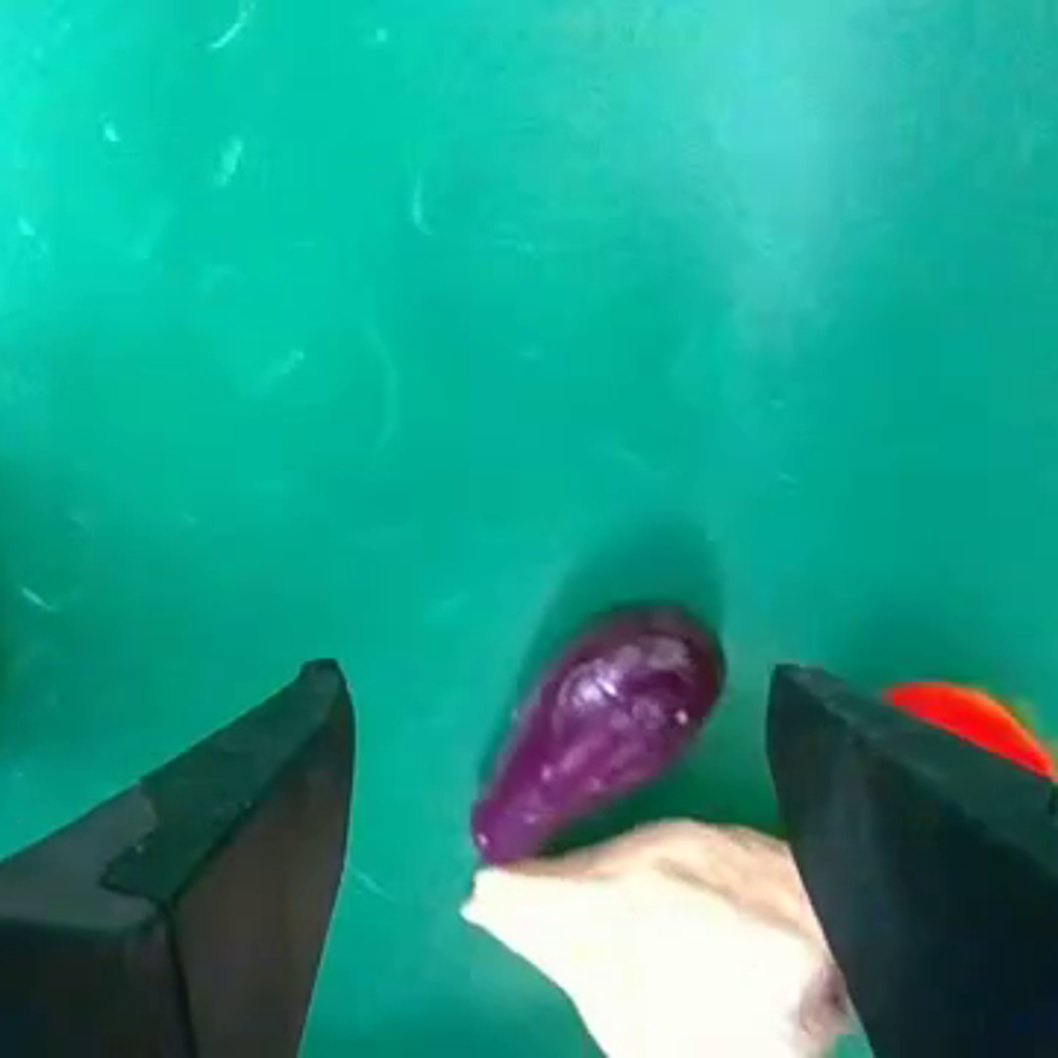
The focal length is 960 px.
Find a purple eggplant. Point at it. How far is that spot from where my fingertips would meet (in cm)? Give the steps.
Where the fingertips would meet: at (567, 704), depth: about 11.0 cm
Purple eggplant: at (609, 718), depth: about 15.1 cm
Forward = object depth - fingertip depth = 15.1 - 11.0 = 4.1 cm
Right of the fingertips: about 1.1 cm
Down from the fingertips: about 1.0 cm
Straight-line distance = sqrt(forward^2 + right^2 + down^2) = sqrt(4.1^2 + 1.1^2 + 1.0^2) = 4.4 cm
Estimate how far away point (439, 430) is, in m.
0.163
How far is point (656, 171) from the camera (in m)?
0.148
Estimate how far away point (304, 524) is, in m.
0.171
